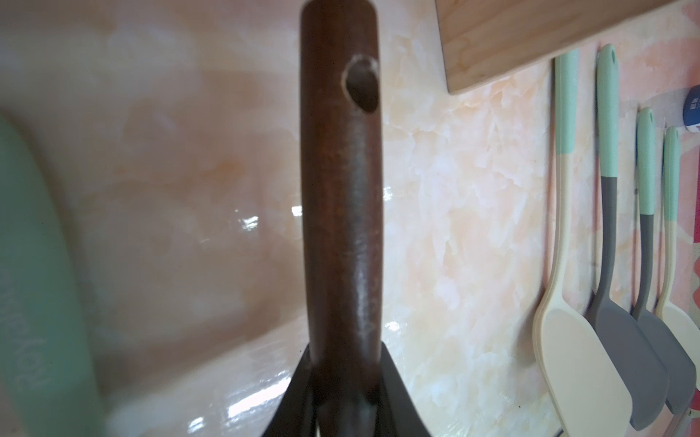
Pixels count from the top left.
From the camera's viewpoint, is the spot at (80, 101) closer in than the spot at (409, 348)? Yes or no?
Answer: Yes
From the camera, how far is the spot at (392, 229)? Round it.
Answer: 13 centimetres
how far apart the spot at (80, 101) and the spot at (233, 355)
Round it.
Answer: 10 centimetres
Range to the spot at (233, 355)? Round it.
Answer: 10 centimetres
From this vantage point, how far off is the spot at (200, 272)? Round it.
Answer: 9 centimetres
Need depth of the spot at (300, 351) from the camera. Round it.
Answer: 11 centimetres
Where along the depth axis is the spot at (516, 91), counting from the camera? Round it.
Answer: 17 centimetres
In the actual world, the spot at (300, 351) is how far from the spot at (409, 348)? Round it.
Answer: 7 centimetres
